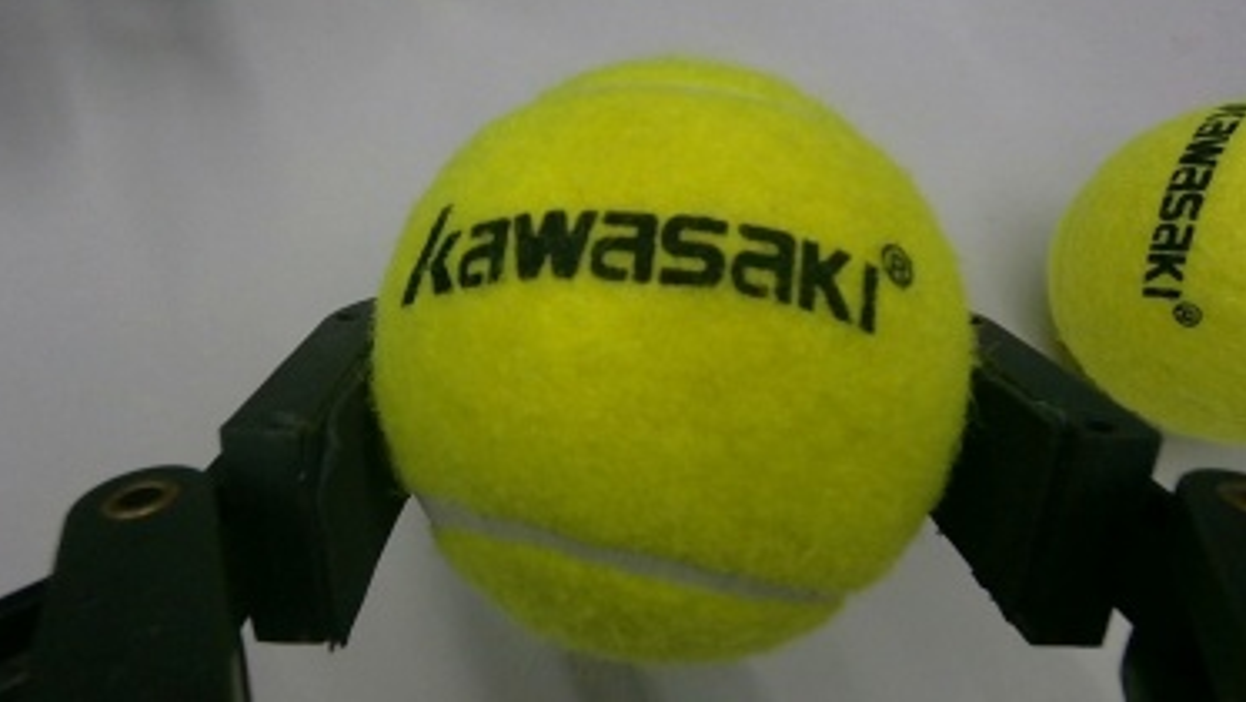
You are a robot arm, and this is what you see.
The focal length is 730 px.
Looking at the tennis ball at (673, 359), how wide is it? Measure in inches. about 2.2 inches
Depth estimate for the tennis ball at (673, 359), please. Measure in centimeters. about 5.8 centimeters
